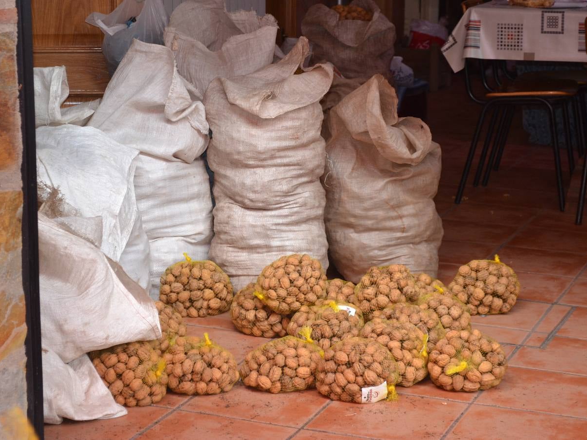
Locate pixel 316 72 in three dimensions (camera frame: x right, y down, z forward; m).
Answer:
(0.07, -0.47, 2.82)

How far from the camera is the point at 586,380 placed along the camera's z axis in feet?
7.40

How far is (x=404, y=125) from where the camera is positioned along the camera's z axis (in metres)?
2.94

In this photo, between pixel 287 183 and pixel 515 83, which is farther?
pixel 515 83

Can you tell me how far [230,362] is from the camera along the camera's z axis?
2.20 metres

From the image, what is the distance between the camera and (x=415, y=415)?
2055 mm

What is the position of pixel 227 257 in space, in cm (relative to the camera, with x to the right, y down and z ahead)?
(-21, 12, 284)

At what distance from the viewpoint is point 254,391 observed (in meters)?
2.20

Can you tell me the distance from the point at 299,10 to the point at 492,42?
47.5 inches

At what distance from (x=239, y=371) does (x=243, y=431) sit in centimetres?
31

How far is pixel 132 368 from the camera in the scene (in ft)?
6.85

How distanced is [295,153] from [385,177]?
0.33 meters

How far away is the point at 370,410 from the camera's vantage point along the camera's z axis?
6.82ft

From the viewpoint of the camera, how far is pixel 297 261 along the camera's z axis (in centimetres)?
255

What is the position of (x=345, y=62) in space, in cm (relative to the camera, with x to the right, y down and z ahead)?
(21, -66, 372)

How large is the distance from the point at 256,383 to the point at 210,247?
844mm

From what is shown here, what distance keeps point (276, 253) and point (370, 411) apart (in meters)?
0.85

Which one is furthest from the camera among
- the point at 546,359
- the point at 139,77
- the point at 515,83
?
the point at 515,83

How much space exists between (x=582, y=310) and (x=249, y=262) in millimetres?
1062

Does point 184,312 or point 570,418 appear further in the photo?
point 184,312

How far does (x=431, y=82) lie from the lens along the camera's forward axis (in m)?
7.86

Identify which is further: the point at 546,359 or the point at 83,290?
the point at 546,359

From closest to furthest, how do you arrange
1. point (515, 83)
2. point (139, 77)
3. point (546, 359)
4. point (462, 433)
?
point (462, 433), point (546, 359), point (139, 77), point (515, 83)
